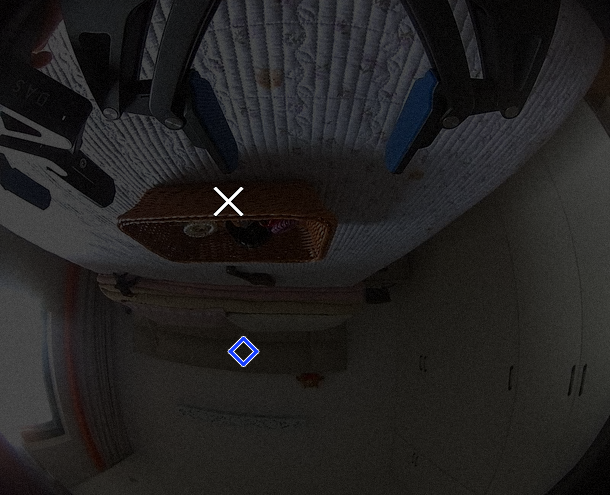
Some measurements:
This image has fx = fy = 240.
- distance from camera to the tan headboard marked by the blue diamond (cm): 161.2
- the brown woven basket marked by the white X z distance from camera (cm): 25.1
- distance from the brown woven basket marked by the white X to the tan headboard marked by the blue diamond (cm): 171.0
